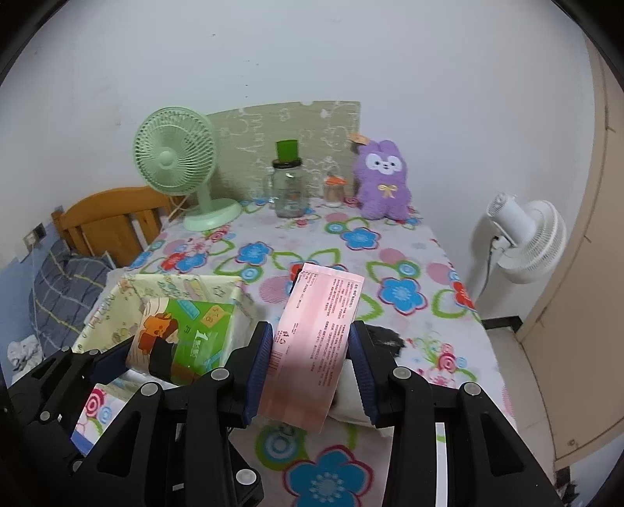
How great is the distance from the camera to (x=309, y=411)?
0.335 feet

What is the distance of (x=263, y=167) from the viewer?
0.651 m

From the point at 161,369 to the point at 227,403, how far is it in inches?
2.76

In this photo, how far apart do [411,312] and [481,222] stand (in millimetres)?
628

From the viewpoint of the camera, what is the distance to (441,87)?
1.480 ft

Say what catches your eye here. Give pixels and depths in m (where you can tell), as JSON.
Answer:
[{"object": "flowered tablecloth", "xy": [351, 249], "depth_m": 0.467}, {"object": "box", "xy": [129, 308], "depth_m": 0.271}, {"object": "green tissue pack", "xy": [183, 335], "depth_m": 0.121}, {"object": "pink tissue pack", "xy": [316, 339], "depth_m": 0.119}, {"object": "white floor fan", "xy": [527, 237]}]

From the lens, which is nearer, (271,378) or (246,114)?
(271,378)

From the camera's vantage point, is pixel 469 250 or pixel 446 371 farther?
pixel 469 250

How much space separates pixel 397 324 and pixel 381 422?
10.66 inches

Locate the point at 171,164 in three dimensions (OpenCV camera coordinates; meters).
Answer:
(-0.298, -0.220, 0.420)

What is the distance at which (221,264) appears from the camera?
0.450 meters

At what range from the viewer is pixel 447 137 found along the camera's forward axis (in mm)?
542

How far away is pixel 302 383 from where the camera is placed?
0.108 meters

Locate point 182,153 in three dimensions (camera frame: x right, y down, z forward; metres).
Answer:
(-0.267, -0.238, 0.412)

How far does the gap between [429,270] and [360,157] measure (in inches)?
13.34

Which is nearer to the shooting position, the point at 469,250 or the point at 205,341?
the point at 205,341

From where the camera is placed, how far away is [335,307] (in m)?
0.131

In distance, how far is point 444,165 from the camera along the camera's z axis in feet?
1.954
